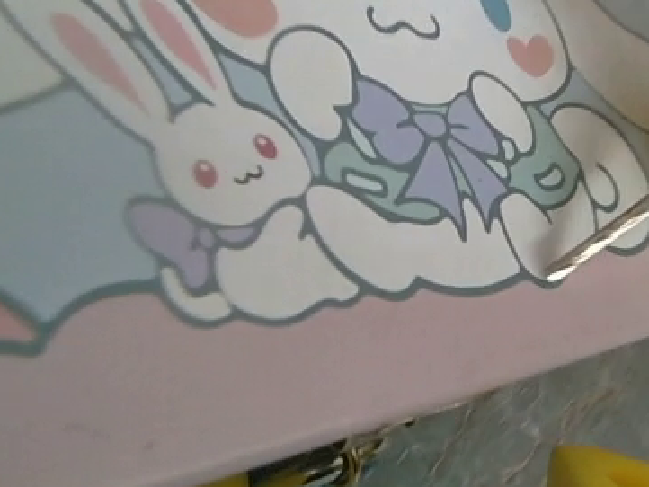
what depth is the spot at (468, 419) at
164 millimetres
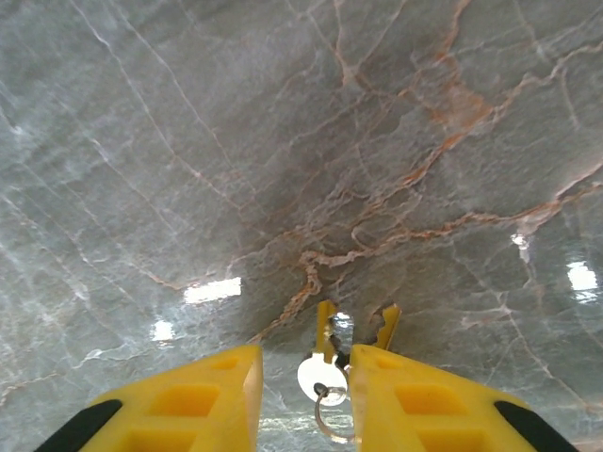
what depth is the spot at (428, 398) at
72 millimetres
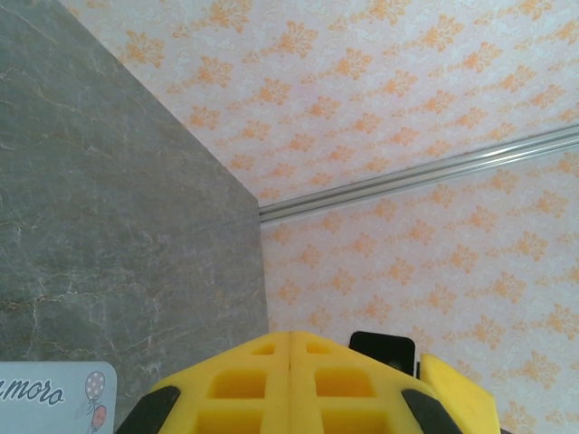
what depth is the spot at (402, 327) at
695 millimetres
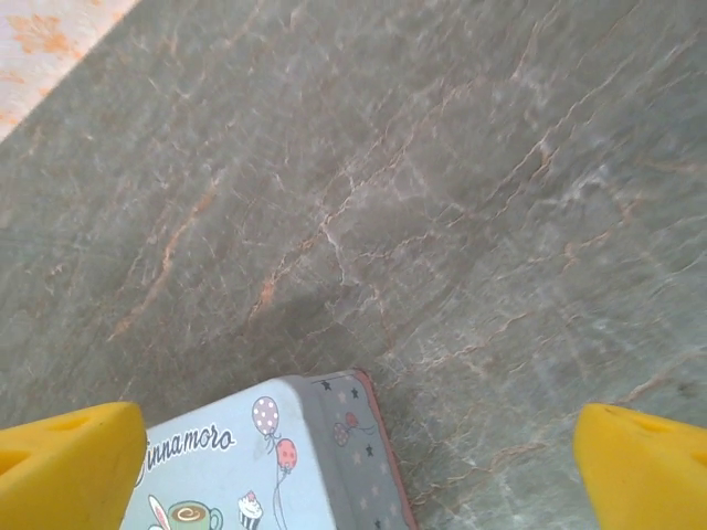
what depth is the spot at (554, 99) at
228 millimetres
